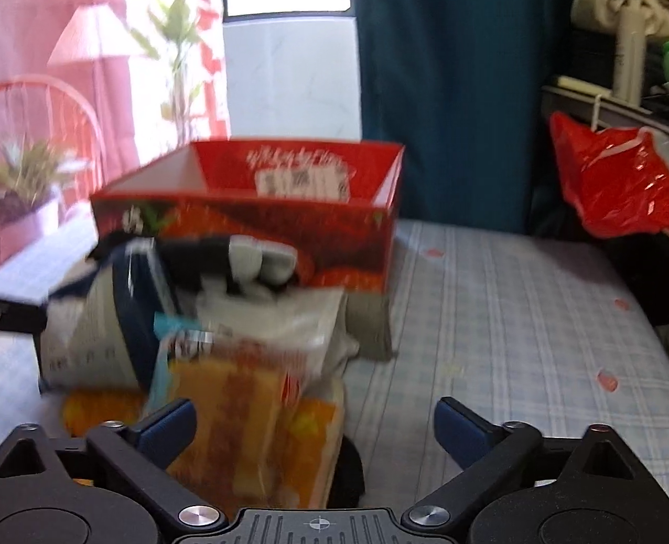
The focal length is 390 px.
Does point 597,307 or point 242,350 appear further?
point 597,307

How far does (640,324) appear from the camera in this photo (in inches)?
14.63

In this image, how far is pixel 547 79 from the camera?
0.464m

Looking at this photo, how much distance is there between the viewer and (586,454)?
6.4 cm

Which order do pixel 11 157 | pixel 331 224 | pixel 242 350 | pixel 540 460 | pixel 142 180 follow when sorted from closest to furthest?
pixel 540 460
pixel 242 350
pixel 331 224
pixel 142 180
pixel 11 157

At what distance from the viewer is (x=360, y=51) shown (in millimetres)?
524

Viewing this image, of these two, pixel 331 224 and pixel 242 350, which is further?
pixel 331 224

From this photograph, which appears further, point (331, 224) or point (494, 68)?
point (494, 68)

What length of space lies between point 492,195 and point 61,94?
78.4 centimetres

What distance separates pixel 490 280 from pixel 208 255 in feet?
1.092

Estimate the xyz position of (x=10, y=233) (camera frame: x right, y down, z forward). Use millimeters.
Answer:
(-558, -84, 510)

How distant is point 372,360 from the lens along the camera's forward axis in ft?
1.084

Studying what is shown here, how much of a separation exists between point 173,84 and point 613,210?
964 millimetres

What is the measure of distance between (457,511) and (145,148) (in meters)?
0.961

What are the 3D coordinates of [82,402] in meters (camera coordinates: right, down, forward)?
(-0.182, 0.090, 0.229)

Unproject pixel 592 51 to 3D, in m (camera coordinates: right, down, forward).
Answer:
(0.434, -0.381, 0.476)

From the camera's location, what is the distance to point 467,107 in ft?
1.696

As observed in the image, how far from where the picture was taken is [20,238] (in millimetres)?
533

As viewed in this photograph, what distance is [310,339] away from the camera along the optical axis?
0.249m

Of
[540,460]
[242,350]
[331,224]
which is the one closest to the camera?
[540,460]

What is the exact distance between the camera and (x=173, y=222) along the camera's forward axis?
338 millimetres

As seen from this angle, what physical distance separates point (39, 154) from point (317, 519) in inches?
30.13

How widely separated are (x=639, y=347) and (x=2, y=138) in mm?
951
